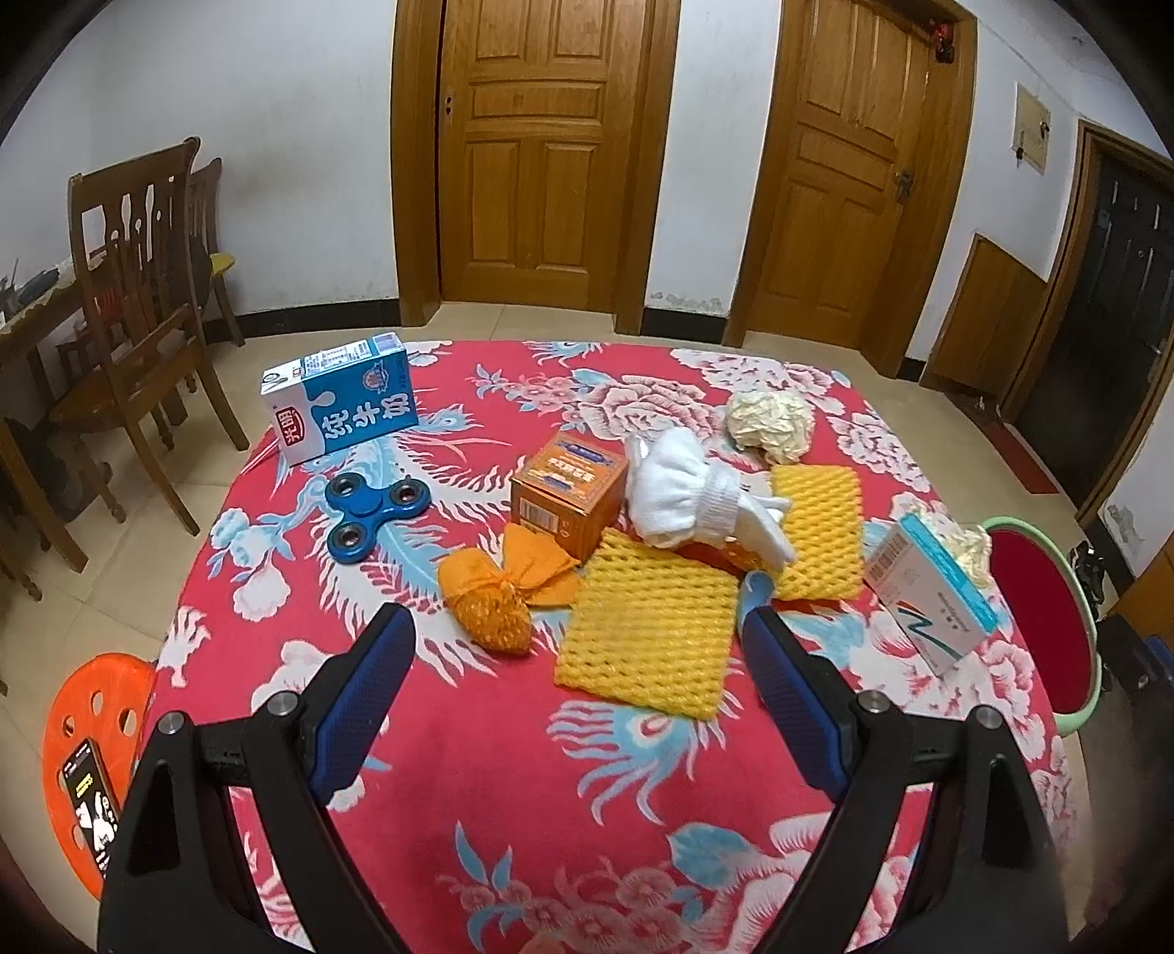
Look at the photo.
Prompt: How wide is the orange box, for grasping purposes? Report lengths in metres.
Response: 0.054m.

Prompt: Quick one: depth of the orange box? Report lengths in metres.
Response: 0.216m.

